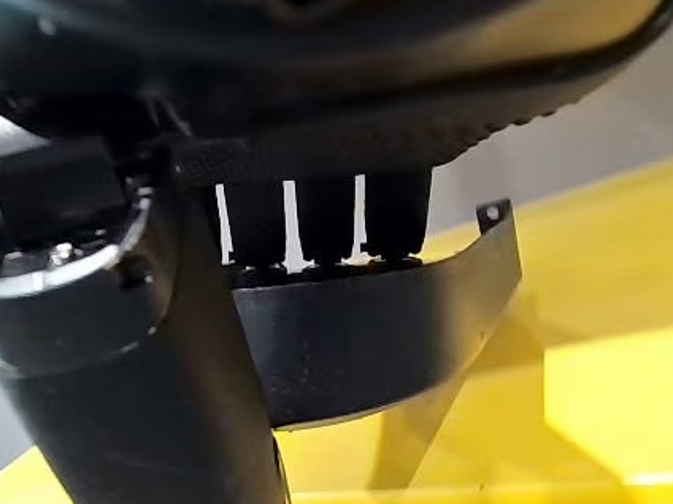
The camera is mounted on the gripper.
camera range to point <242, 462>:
0.06 metres.
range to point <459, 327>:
0.12 metres.
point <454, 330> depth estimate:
0.12 metres.
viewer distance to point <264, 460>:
0.07 metres.
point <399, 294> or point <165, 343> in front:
Point <165, 343>.
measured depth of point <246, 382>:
0.06 metres.
